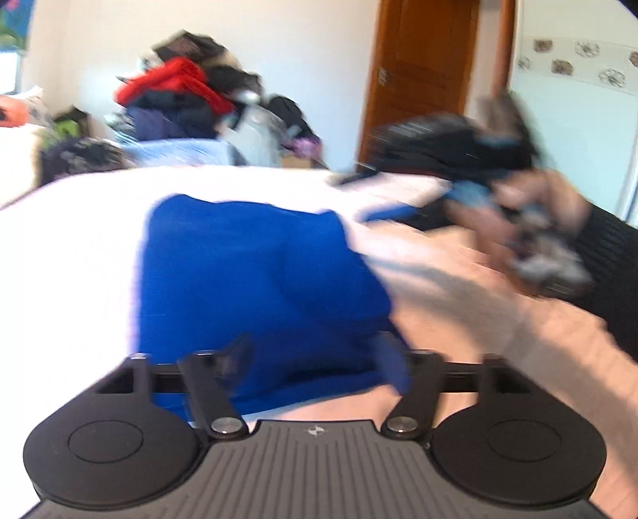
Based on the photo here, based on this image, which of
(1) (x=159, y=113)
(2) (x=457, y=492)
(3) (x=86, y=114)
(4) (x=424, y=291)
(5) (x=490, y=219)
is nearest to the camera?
(2) (x=457, y=492)

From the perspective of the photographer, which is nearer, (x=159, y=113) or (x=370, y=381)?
(x=370, y=381)

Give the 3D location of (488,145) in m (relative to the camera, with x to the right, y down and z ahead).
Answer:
(0.139, -0.097, 0.198)

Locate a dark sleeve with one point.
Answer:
(614, 256)

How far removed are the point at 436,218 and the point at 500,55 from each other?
1.386 meters

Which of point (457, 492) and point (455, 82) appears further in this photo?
point (455, 82)

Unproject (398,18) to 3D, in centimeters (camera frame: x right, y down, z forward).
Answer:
(62.2, -187.0, 162.0)

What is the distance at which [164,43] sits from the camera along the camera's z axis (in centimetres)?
126.9

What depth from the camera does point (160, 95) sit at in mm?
1172

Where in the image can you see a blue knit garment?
[255,280]

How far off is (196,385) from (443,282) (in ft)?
0.892

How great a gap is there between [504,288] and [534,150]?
168 millimetres

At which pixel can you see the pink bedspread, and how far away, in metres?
(459, 311), 0.251 metres

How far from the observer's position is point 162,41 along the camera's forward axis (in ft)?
4.953

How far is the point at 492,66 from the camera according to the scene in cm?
165.6

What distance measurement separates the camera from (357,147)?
219.4 centimetres

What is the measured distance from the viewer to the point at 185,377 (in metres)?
0.079

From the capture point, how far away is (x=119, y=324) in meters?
0.186

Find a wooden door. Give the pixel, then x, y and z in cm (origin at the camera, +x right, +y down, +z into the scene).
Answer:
(423, 80), at (84.1, -145.4, 191.8)

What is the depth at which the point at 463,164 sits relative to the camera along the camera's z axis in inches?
8.60

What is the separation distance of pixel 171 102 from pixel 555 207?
1.543 metres
